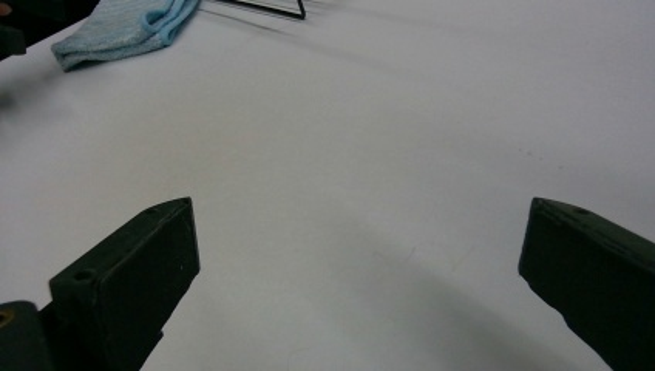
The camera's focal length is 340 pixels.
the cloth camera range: 381 mm
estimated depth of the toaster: no toaster in this image
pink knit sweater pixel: pink knit sweater not visible
